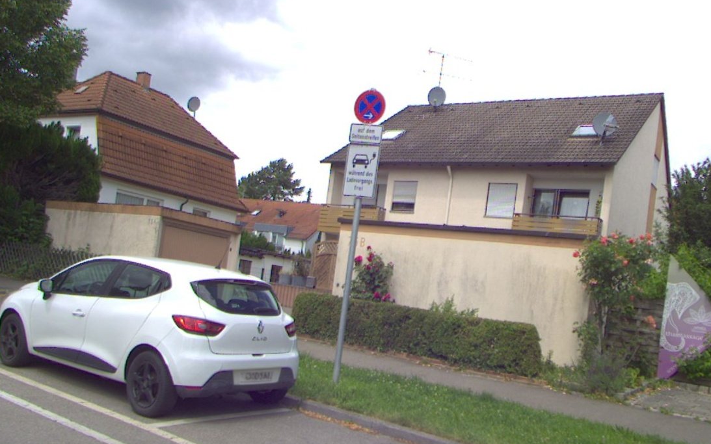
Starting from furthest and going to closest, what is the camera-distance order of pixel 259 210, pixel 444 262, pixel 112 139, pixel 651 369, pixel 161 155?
pixel 259 210 > pixel 161 155 > pixel 112 139 > pixel 444 262 > pixel 651 369

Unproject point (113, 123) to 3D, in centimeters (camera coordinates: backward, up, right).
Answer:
(-2964, 411, -1067)

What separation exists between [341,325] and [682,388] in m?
6.36

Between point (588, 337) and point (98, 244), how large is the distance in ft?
49.2

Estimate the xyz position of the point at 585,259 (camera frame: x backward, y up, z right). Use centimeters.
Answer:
(-1111, -64, 406)

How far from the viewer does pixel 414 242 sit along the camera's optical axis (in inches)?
533

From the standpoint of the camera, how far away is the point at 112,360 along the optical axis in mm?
6401

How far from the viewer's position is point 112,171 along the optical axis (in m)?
28.6

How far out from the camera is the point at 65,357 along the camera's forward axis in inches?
273

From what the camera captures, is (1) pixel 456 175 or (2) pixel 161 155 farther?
(2) pixel 161 155

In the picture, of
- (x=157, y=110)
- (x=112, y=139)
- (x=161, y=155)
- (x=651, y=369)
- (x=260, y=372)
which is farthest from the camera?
(x=157, y=110)

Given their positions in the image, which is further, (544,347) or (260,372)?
(544,347)

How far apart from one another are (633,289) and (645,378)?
2054mm

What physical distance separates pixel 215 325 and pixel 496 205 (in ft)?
63.1

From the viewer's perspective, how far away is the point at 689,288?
11.3m

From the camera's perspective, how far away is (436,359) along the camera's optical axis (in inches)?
439

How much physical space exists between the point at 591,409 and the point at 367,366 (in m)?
3.64

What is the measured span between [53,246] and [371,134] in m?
16.7

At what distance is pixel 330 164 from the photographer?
1130 inches

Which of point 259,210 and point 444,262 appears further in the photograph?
point 259,210

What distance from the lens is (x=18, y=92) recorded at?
19.4 m

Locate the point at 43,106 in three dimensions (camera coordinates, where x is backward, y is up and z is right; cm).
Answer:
(-2089, 339, -960)

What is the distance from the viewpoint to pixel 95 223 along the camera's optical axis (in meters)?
20.1
